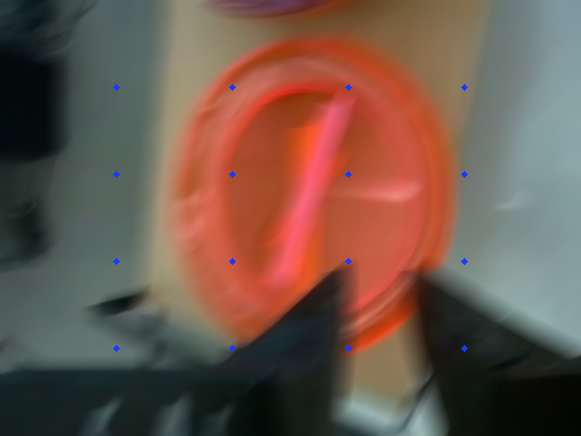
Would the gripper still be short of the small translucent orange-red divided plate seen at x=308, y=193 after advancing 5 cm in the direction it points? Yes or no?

Yes

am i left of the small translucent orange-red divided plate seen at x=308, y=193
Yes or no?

No

